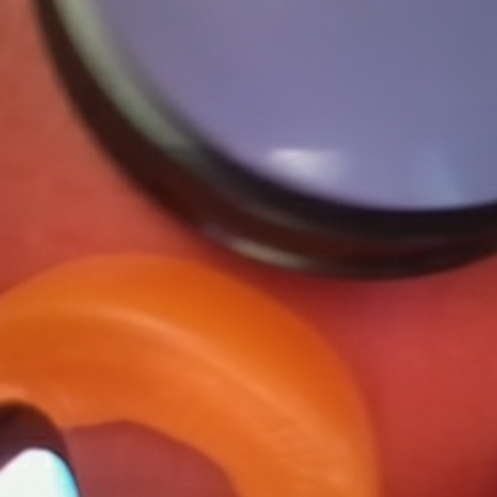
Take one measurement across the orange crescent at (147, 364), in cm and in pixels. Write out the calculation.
Real span ~ 5.4 cm
Opposite edges: (8, 291), (381, 487)
Span in the image = sqrt((381 - 8)**2 + (487 - 291)**2) = 421 px
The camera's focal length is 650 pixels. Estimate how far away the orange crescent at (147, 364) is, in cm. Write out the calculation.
Depth = focal length * real span / span in the image = 650 * 5.4 / 421 = 8.3 cm
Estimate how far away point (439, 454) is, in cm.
9.2
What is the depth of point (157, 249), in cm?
8.9
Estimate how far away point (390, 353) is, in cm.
9.2
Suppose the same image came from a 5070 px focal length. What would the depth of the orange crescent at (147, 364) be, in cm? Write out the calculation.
Depth = focal length * real span / span in the image = 5070 * 5.4 / 421 = 65.0 cm
